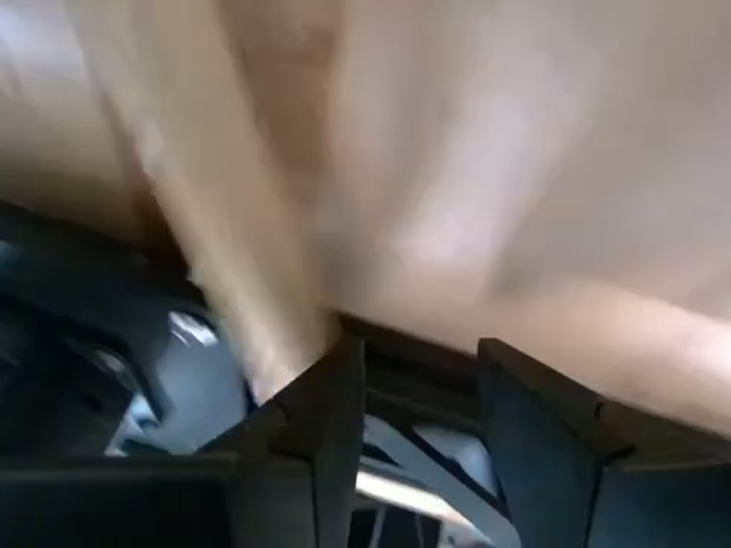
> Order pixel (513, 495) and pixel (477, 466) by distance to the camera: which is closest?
Pixel (513, 495)
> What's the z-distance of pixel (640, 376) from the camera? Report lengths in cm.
12.1 cm
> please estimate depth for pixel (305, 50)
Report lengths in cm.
7.6 cm
